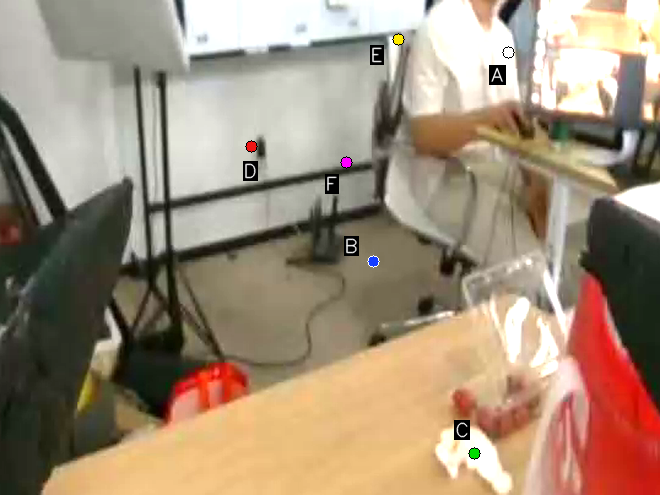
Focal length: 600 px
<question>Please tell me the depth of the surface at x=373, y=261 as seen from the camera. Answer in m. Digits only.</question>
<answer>3.17</answer>
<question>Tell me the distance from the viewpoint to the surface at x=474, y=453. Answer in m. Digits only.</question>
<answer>0.66</answer>
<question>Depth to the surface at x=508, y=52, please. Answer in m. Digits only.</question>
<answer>2.17</answer>
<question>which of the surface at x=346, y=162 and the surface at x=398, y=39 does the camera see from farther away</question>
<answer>surface at x=346, y=162</answer>
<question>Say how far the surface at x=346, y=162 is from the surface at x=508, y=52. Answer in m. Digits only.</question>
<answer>1.44</answer>
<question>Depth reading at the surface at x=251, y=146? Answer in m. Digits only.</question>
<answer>3.13</answer>
